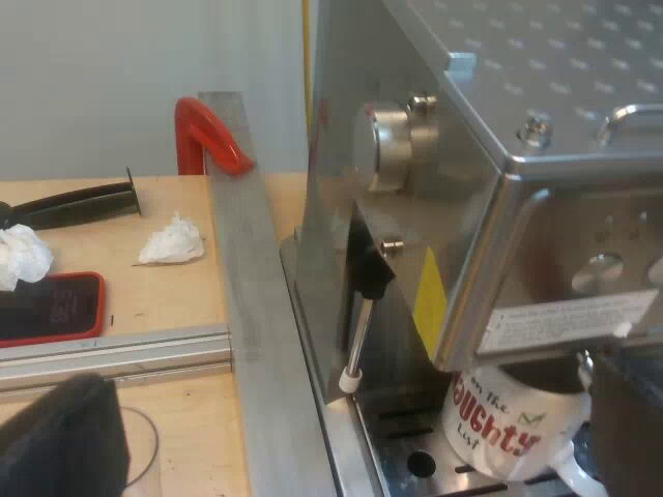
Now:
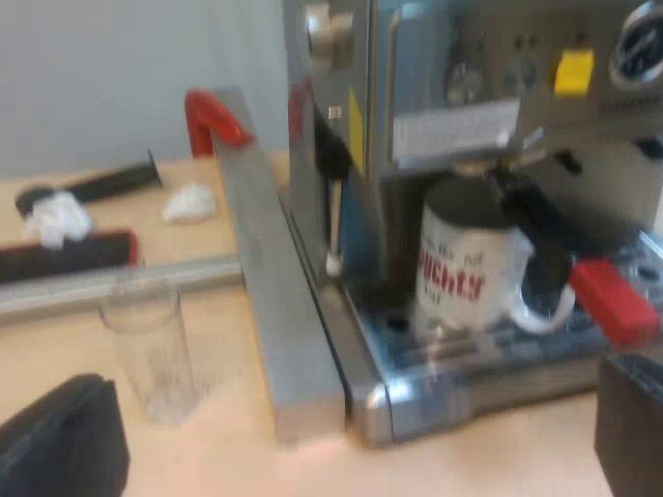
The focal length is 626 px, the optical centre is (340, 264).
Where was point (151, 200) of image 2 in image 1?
[125, 228]
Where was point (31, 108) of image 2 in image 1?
out of view
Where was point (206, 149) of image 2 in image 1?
[195, 166]
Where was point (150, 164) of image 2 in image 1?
[128, 183]
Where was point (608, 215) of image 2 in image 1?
out of view
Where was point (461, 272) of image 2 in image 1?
[512, 427]
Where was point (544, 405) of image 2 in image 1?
out of view
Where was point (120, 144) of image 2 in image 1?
[94, 140]
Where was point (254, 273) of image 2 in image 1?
[247, 365]
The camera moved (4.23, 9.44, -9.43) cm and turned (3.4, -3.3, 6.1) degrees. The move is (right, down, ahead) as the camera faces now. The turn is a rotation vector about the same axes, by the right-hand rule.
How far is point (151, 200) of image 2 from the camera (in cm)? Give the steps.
Same point in image 1: (125, 228)
Lens distortion: small
Corrected for the turn = (125, 228) rotated by (-3.4, 3.3, -6.1) degrees = (164, 286)
Shift in y = 286 - 200 = 86 px
Pixels from centre = 286 - 264 = 22 px
Depth = (focal length × move down - pixels from centre × move ahead) / shift = (626 × 9.44 - 22 × (-9.43)) / 86 = (5909.44 - (-207.46)) / 86 = 6116.9 / 86 = 71.1 cm
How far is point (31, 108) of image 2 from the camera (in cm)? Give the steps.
Same point in image 1: out of view, so can't triangulate
Estimated depth ≈ 83.8 cm
